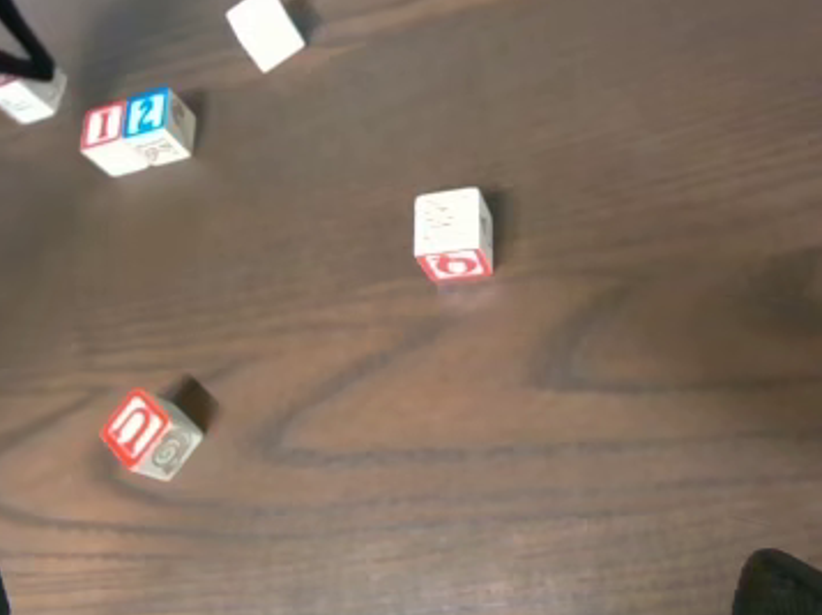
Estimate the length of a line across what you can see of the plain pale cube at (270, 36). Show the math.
True size ≈ 3.7 cm
Opposite edges: (247, 1), (285, 58)
Size in the image = √((285 - 247)² + (58 - 1)²) = 69 px
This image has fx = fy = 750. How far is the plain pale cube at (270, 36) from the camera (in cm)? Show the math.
Depth = focal length × true size / size in the image = 750 × 3.7 / 69 = 40.2 cm
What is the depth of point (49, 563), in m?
0.384
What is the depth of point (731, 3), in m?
0.349
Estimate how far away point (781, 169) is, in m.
0.314
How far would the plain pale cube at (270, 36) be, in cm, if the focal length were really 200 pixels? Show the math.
Depth = focal length × true size / size in the image = 200 × 3.7 / 69 = 10.7 cm
